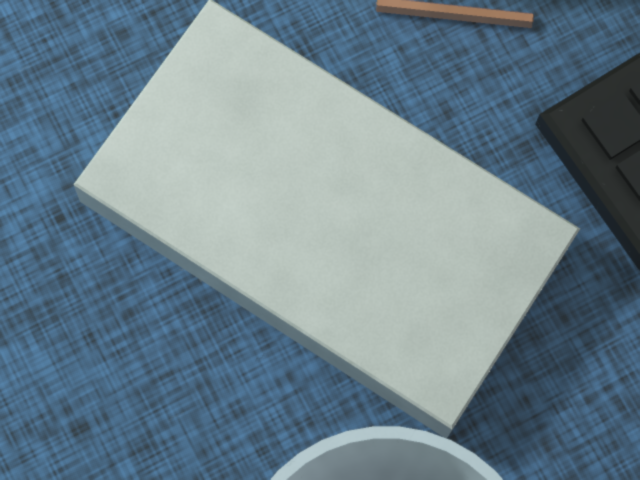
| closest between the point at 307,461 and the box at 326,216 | the point at 307,461 |
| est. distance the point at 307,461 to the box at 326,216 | 13 cm |
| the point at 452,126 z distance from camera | 55 cm |
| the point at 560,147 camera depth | 54 cm |
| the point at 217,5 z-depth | 54 cm |
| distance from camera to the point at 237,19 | 54 cm |
